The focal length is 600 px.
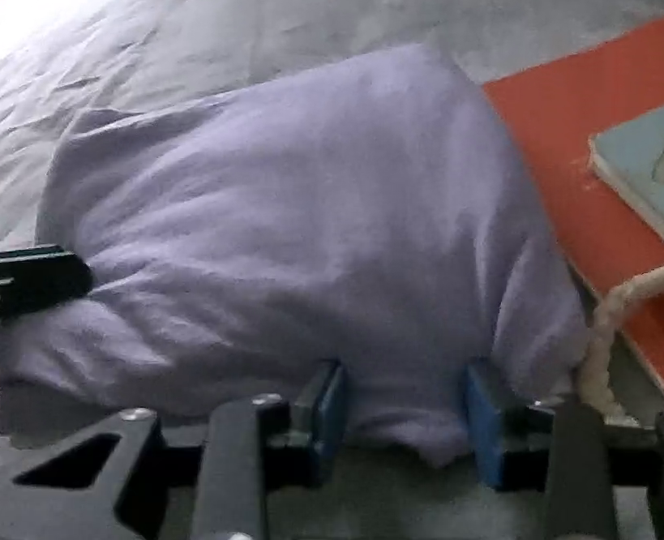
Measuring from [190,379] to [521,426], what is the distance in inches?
3.72

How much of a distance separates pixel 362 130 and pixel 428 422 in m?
0.106

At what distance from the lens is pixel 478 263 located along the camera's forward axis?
0.160m

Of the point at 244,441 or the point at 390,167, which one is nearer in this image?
the point at 244,441

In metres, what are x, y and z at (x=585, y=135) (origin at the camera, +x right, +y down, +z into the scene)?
(0.101, -0.054, 0.222)

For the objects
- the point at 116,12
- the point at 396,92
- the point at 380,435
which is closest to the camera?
the point at 380,435

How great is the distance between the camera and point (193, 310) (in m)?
0.166

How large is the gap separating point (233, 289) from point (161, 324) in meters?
0.023

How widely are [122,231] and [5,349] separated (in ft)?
0.196

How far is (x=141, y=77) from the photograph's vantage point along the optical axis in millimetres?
440

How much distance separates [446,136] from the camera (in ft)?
0.626

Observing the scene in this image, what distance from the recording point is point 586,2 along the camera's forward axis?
0.318 metres

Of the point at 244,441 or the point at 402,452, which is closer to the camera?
the point at 244,441

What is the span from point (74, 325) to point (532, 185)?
0.475 feet

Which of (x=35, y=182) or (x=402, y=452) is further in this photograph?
(x=35, y=182)

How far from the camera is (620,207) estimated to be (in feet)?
0.618

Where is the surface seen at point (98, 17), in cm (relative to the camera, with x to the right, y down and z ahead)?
(-30.1, -30.7, 67.0)

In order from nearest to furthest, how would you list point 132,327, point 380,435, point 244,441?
point 244,441 → point 380,435 → point 132,327

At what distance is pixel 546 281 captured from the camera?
0.151 m

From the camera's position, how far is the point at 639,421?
0.441 feet

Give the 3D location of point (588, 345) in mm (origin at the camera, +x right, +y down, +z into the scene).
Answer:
(67, 20, 148)

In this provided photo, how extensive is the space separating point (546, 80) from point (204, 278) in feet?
0.618

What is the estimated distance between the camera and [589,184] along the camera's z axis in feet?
0.663
